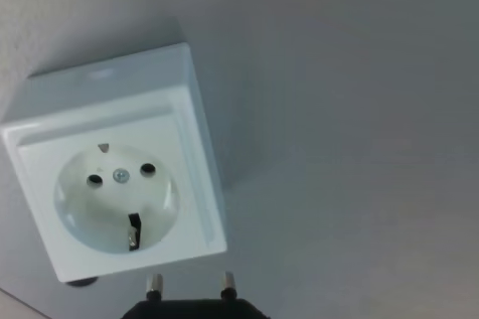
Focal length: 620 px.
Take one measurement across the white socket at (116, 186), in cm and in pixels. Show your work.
True span ≈ 7.3 cm
Endpoints: (89, 65), (135, 268)
Span in the image = √((135 - 89)² + (268 - 65)²) = 208 px
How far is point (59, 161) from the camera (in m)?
0.193
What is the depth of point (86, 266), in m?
0.210
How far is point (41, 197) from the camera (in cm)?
19.9
